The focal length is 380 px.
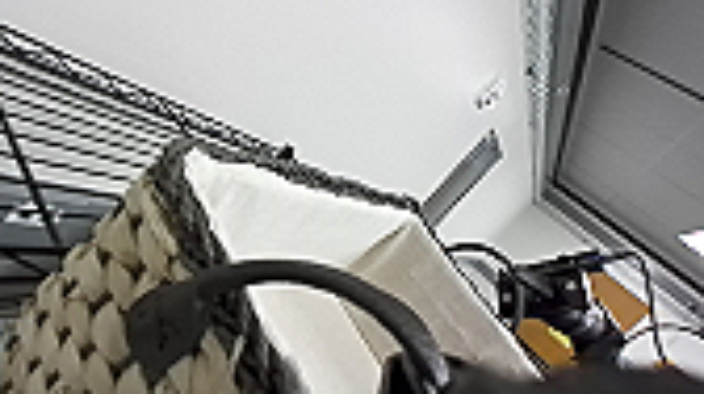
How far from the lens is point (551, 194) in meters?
3.856

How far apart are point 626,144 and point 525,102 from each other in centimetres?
108.0

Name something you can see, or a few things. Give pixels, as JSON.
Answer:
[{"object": "black loop handle", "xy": [316, 282]}]

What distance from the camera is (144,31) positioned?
540 millimetres

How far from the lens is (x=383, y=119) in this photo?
3.559 feet

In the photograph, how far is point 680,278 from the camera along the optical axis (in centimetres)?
323.2

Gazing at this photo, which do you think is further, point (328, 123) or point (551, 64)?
point (551, 64)

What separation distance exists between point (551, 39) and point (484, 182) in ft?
3.313

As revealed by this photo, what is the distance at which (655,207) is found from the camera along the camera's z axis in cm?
273.2

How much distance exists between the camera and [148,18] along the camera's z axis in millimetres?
535

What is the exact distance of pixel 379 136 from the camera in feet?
3.720

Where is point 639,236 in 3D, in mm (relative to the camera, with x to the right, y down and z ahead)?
(2692, 272, 3444)

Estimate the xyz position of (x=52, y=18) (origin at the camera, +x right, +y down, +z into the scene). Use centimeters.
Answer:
(-37.0, -23.7, 46.9)

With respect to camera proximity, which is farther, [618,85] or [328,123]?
[618,85]

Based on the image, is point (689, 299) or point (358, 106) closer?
point (358, 106)

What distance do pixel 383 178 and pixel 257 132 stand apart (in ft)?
2.077

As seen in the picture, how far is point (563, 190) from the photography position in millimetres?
3840

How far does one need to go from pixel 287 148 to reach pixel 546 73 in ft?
4.137
